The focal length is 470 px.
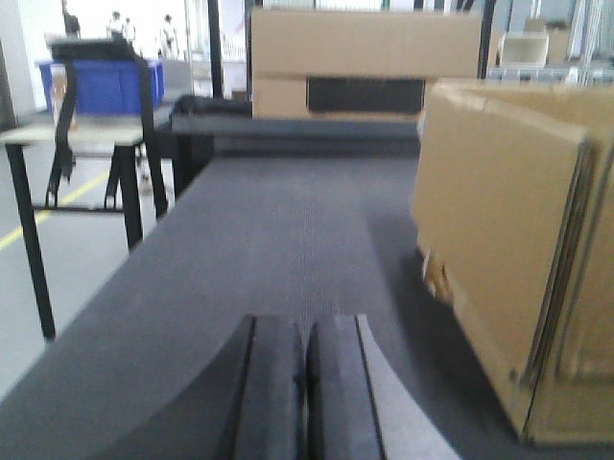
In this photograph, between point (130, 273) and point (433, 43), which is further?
point (433, 43)

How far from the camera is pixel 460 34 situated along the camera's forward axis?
940 millimetres

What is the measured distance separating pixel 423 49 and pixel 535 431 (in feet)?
2.63

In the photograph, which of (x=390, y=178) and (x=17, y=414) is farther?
(x=390, y=178)

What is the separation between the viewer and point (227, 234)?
2.004ft

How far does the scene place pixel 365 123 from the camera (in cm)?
98.0

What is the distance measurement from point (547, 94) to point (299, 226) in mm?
326

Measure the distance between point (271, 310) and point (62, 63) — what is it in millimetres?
1172

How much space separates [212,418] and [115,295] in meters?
0.43

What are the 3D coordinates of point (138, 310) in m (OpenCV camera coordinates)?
(-0.146, 0.095, 0.443)

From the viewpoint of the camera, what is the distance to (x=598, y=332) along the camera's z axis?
0.26 metres

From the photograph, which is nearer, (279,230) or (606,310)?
(606,310)

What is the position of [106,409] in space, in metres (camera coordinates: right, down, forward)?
(-0.129, 0.138, 0.327)

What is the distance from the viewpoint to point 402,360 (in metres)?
0.38

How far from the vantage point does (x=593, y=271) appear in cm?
24.5

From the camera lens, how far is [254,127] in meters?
0.98

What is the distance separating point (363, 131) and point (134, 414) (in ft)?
2.52

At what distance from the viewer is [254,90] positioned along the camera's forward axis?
98.3 cm

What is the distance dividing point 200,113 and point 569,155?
3.901 feet

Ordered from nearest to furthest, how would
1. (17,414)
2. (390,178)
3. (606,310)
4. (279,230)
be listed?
(606,310) → (17,414) → (279,230) → (390,178)

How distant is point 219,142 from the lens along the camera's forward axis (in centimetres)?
99.2

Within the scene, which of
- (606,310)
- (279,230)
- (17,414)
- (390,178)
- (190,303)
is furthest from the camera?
(390,178)

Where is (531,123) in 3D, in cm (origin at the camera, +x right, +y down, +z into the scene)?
(14.0, -5.1, 28.3)
